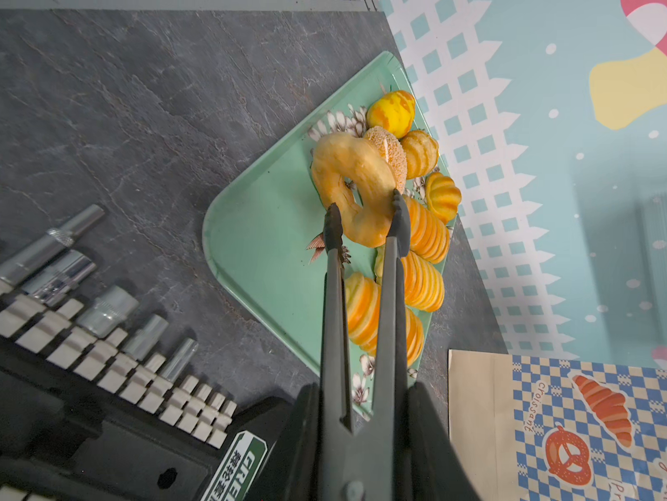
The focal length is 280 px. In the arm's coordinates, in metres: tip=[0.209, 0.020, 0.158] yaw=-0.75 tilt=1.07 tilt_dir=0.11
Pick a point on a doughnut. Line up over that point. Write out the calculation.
Doughnut: at (359, 182)
Spot straight below the gripper: (189, 366)
Offset right in the picture ≈ 0.073 m
Offset up in the picture ≈ 0.124 m
Picture right, in the arm's axes = (cos(yaw), sin(yaw)) = (cos(-0.75), sin(-0.75)) = (0.732, -0.682)
Picture up, in the arm's axes = (-sin(yaw), cos(yaw)) = (0.682, 0.732)
Move = offset right * picture right + offset up * picture up = 0.073 * (0.732, -0.682) + 0.124 * (0.682, 0.732) = (0.138, 0.041) m
Target = tip + move = (0.209, 0.020) + (0.138, 0.041) = (0.347, 0.061) m
Distance to move = sqrt(0.138^2 + 0.041^2) = 0.144 m
Already lined up (within 0.02 m)? 0.144 >= 0.02, so no
